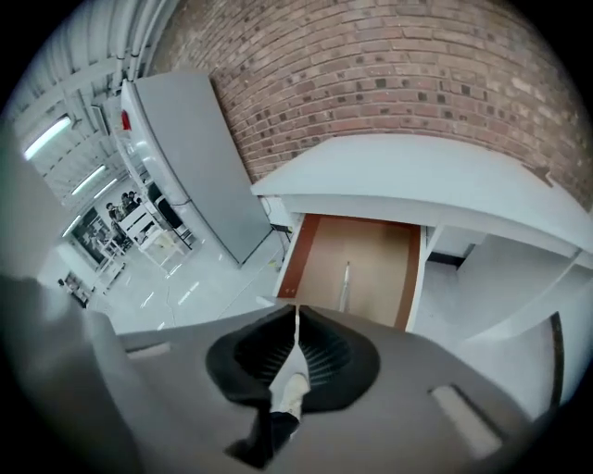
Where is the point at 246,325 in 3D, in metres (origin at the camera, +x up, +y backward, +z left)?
(-0.051, -0.071, 0.029)

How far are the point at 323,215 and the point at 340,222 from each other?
2.26 inches

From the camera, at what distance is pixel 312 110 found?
588mm

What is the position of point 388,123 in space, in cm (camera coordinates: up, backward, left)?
(52.8, -47.0, -42.3)

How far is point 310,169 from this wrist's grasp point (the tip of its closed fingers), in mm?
256

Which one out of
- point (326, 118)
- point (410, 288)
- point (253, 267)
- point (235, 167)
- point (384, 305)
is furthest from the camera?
point (253, 267)

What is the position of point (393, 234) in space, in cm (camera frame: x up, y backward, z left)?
(0.9, -34.0, -26.4)

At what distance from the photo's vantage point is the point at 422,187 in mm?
146

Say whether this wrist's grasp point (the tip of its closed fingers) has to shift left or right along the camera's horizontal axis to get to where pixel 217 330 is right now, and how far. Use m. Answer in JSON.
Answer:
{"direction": "left", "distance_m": 0.036}

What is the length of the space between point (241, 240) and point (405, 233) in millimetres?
1132

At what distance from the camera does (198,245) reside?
170.7 cm

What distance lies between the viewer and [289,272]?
0.339 metres

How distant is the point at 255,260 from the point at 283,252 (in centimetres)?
27.3

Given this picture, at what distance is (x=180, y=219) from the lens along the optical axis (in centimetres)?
157.1

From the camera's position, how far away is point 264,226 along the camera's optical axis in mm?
1375

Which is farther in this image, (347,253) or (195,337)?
(347,253)

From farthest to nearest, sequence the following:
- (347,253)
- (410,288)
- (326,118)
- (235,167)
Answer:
(235,167) → (326,118) → (347,253) → (410,288)

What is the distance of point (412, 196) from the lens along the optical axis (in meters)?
0.138

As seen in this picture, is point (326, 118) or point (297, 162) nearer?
point (297, 162)

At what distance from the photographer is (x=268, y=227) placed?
1.428 m

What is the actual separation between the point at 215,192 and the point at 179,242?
1381 millimetres

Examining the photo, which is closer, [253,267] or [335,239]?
[335,239]

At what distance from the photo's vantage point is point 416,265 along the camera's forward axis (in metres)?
0.239

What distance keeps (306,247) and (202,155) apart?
3.017 ft

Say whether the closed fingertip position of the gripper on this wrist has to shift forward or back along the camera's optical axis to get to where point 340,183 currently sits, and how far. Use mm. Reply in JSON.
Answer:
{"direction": "forward", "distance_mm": 87}

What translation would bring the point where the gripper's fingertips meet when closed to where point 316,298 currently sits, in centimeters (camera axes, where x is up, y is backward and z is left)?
(-10.9, -24.9, -5.9)

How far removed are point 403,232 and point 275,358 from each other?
0.405 meters
